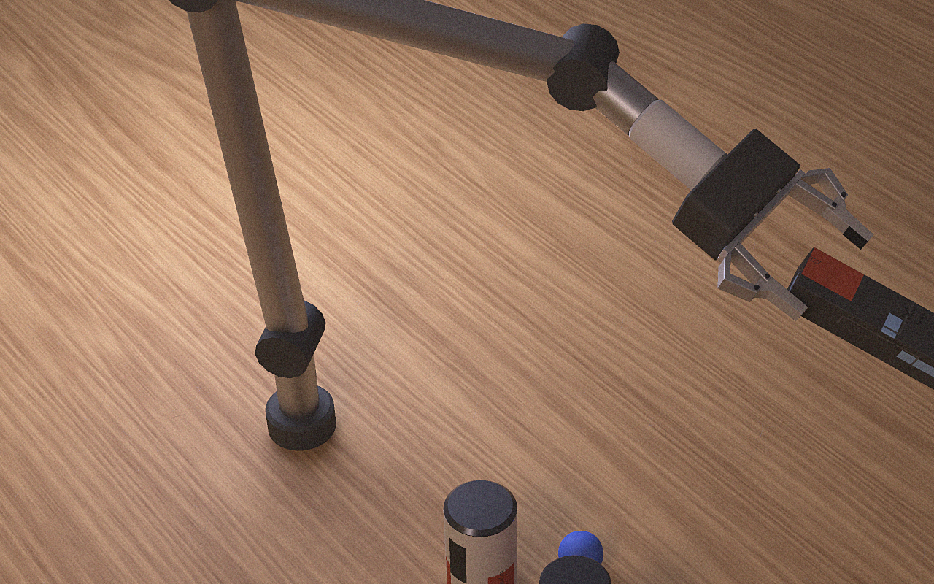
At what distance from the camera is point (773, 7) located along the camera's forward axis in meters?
2.282

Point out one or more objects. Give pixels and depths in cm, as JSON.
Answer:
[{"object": "can", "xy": [481, 534], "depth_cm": 143.3}]

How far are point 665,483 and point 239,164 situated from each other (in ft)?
1.754

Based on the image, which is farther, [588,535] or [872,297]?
[588,535]

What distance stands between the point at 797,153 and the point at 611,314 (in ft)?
1.256

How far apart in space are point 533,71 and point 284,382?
42.5 cm

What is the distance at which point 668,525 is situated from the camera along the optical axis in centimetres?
159.0

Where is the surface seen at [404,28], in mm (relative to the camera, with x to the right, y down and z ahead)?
(-53, -222, 1378)

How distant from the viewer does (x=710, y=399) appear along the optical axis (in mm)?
1716

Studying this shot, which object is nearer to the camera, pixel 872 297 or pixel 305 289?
pixel 872 297

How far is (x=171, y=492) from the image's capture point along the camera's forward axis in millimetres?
1636

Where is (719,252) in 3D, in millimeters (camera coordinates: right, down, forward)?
(216, -33, 1394)

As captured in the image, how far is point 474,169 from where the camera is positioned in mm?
2020

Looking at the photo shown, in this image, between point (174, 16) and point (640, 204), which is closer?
point (640, 204)

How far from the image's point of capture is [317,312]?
5.300 feet

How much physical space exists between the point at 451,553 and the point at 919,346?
449 mm

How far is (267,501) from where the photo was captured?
1625 millimetres

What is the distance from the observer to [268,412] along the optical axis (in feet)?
5.473
